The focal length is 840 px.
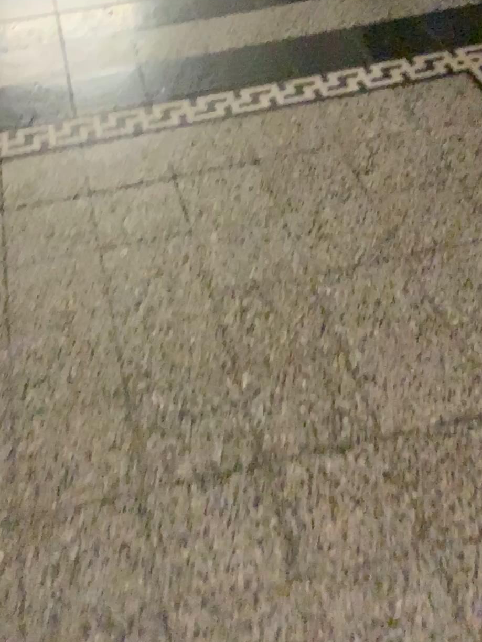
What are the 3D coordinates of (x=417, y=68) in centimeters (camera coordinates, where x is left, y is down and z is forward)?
(-47, -67, 218)

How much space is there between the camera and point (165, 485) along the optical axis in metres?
1.37

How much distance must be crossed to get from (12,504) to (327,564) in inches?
19.8

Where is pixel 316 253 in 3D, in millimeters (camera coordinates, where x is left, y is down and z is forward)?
(-153, -139, 1712)

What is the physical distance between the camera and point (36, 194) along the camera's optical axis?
189cm

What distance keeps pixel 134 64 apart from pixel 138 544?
4.70 feet

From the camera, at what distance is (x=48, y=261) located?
5.70 feet

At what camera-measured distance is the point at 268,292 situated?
5.40 ft

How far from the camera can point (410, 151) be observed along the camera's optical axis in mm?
1937

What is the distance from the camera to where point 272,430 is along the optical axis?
143 centimetres

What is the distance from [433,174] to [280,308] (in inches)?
21.0

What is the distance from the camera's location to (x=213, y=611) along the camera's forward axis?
1222 millimetres

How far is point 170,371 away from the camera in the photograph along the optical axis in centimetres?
153

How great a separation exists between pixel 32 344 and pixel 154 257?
314mm

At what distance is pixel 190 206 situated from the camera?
6.01 feet

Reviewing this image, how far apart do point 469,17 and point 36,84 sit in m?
1.24

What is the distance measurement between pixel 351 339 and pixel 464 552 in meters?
0.43

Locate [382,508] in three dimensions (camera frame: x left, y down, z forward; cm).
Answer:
(-22, 29, 132)
